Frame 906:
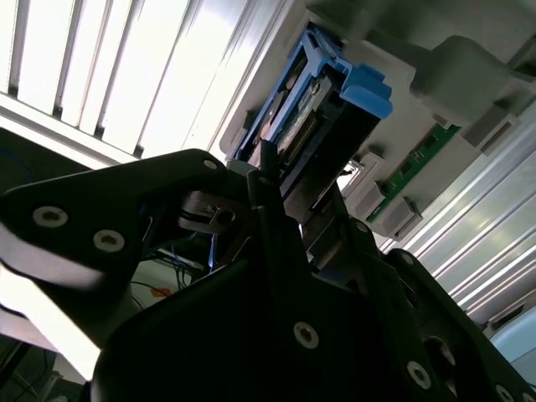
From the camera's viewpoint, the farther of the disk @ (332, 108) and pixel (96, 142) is pixel (96, 142).
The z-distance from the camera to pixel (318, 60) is 148 mm.
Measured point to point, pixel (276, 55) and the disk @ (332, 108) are 158 mm apart.
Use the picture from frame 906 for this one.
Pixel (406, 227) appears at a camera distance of 318 mm.
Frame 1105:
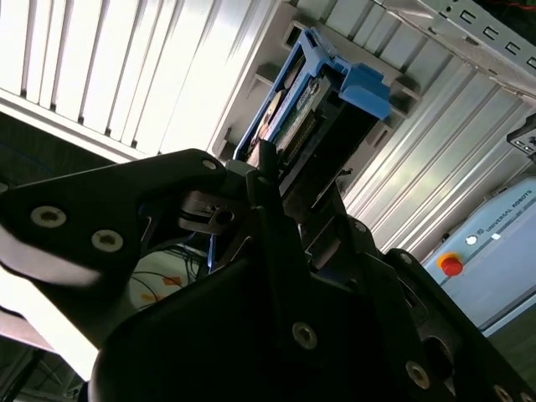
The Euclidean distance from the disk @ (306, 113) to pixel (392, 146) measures 366 mm.
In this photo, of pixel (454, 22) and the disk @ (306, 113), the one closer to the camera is the disk @ (306, 113).
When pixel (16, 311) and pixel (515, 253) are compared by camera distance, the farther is pixel (515, 253).
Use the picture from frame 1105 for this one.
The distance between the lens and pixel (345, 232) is 121 mm.
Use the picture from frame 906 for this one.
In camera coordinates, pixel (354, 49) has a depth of 258 mm.
